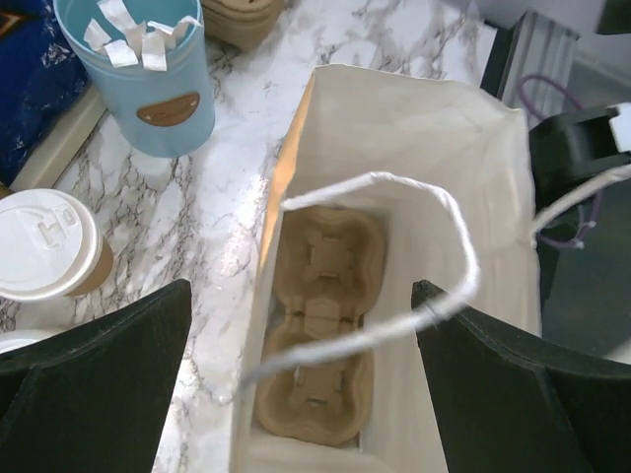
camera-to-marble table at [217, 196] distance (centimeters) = 42.6
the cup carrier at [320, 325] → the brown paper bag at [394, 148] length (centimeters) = 19.3
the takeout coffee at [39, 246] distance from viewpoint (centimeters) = 29.0
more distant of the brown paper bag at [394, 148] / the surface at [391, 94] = brown paper bag at [394, 148]
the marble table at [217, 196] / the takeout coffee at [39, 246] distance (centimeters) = 17.7
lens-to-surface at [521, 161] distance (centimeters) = 20.1
